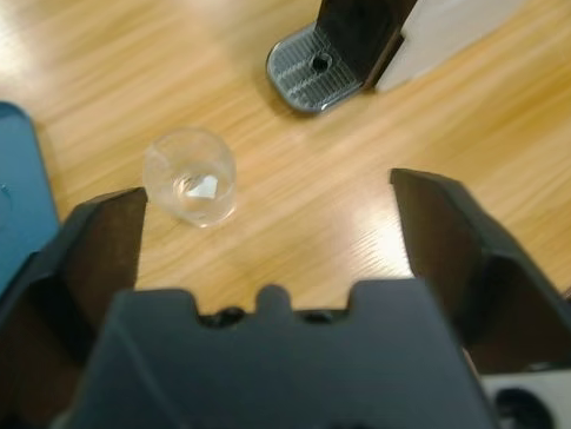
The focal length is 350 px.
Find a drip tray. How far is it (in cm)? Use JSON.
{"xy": [306, 68], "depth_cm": 35.0}
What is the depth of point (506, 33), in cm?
39.4
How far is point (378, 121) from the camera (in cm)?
37.1
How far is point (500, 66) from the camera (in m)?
0.39
